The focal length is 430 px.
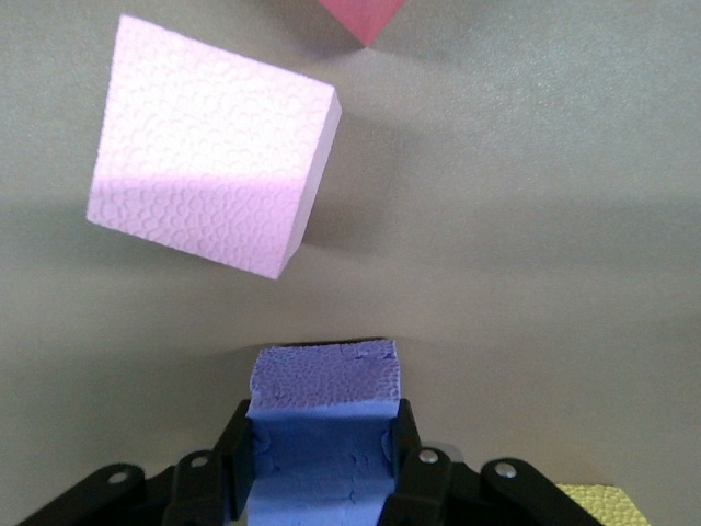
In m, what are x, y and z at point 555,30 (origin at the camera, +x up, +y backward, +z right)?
(0.094, -0.167, 0.081)

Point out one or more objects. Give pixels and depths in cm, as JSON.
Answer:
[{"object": "purple block", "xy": [323, 377], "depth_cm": 15.0}]

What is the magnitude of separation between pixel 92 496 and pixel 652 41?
0.24 meters

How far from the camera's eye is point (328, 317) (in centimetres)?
19.7

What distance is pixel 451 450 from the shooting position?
0.21 meters

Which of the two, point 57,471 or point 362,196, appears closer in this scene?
point 362,196

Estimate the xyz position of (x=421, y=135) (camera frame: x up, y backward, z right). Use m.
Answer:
(0.054, -0.177, 0.029)

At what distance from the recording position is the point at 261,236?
0.12m

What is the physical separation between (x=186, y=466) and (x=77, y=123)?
0.485ft

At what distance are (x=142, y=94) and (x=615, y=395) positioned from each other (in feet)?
0.77

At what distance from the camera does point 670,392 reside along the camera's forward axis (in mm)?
207

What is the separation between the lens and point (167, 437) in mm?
214

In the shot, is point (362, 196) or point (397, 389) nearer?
point (397, 389)

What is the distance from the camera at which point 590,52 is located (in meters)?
0.17

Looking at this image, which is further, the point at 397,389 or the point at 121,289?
the point at 121,289

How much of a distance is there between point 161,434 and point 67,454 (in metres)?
0.05

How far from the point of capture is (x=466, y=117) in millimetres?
176

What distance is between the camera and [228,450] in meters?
0.12
